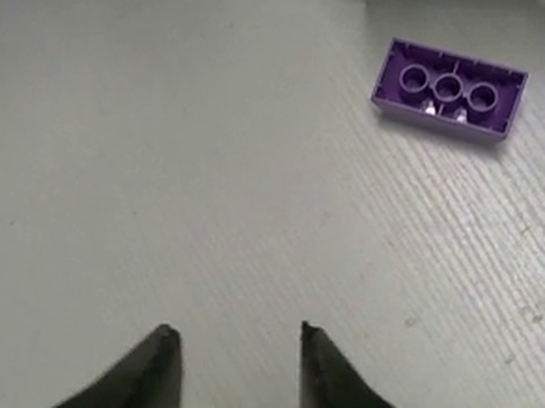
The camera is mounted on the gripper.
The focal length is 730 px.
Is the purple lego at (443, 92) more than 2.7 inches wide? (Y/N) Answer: N
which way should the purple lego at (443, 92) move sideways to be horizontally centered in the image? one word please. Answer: Left
